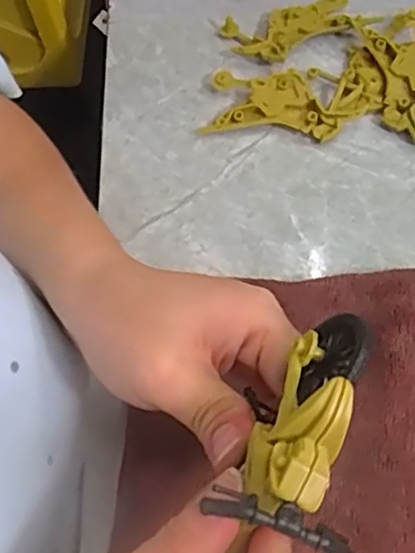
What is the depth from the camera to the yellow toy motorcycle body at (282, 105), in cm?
43.5
